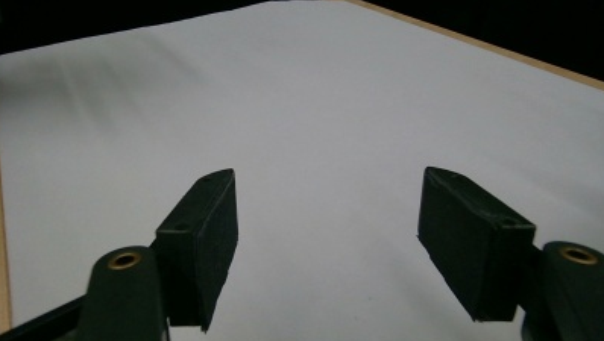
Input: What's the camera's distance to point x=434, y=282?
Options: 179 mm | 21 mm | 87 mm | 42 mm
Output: 179 mm
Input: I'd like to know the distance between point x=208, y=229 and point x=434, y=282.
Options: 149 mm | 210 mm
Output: 149 mm
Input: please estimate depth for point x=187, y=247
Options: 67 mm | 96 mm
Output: 67 mm
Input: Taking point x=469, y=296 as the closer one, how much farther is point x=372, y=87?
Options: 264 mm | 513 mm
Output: 264 mm
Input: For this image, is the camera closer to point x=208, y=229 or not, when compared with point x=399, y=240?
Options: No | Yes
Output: Yes
